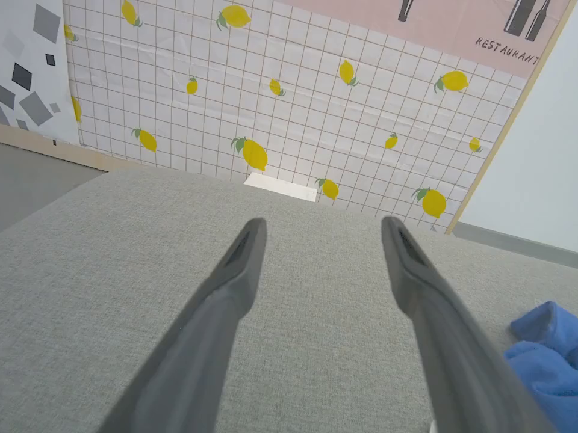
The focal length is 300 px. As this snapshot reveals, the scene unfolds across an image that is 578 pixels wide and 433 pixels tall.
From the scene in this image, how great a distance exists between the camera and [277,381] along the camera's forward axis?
19.1 cm

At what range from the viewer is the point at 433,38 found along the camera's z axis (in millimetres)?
643

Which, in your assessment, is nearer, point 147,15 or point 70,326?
point 70,326

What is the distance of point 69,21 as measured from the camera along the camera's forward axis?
0.758 m

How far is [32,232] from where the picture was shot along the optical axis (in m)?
0.265

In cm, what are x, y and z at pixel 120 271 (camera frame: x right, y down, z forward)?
(-13.4, 4.4, 24.5)

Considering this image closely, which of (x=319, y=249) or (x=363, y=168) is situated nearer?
(x=319, y=249)

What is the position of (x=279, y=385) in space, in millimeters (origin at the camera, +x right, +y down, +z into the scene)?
(-6, 107, 190)

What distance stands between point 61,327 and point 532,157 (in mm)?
1196

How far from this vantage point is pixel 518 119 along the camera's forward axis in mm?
842

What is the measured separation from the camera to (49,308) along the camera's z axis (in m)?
0.206

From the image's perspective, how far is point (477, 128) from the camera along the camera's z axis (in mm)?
722

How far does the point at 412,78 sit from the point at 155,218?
0.673 meters

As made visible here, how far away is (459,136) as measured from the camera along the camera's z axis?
74.0 cm

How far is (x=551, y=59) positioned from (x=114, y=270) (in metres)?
1.126

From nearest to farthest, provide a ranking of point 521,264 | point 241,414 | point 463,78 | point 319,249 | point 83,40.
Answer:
1. point 241,414
2. point 319,249
3. point 521,264
4. point 463,78
5. point 83,40

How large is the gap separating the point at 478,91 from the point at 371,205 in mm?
403

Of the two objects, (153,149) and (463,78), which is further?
(153,149)

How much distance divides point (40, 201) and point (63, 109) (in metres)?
0.284

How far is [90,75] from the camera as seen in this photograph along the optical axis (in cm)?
82.3

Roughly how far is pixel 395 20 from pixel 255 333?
73.0 centimetres

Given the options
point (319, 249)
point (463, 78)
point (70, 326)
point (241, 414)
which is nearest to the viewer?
point (241, 414)

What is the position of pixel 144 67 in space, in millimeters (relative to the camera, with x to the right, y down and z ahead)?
(-382, -396, 788)
